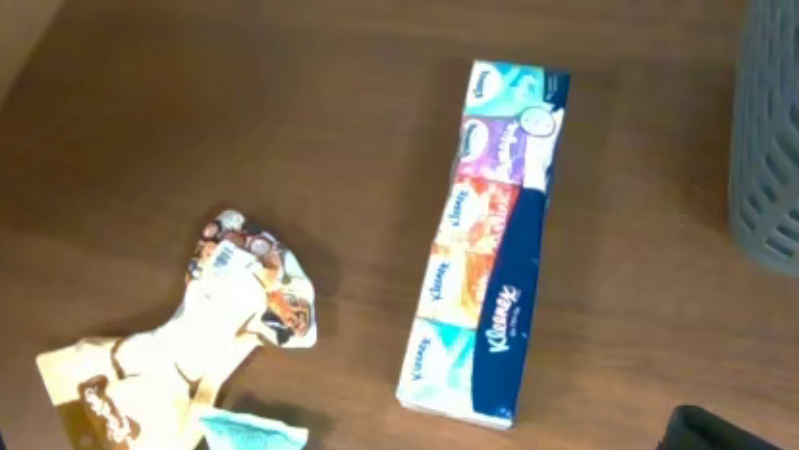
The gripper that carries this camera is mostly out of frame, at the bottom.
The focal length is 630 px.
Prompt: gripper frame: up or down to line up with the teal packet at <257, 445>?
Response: Down

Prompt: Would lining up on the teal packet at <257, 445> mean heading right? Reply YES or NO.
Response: NO

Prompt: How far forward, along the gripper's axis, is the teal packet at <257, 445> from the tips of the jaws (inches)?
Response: Roughly 9.4 inches

